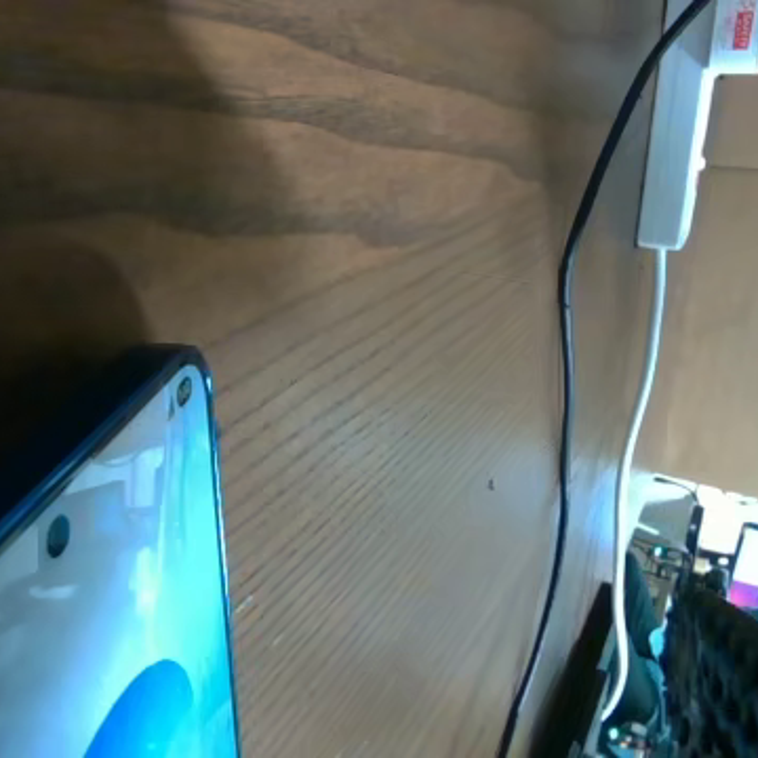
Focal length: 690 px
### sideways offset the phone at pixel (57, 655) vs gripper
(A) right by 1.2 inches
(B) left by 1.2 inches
(B)

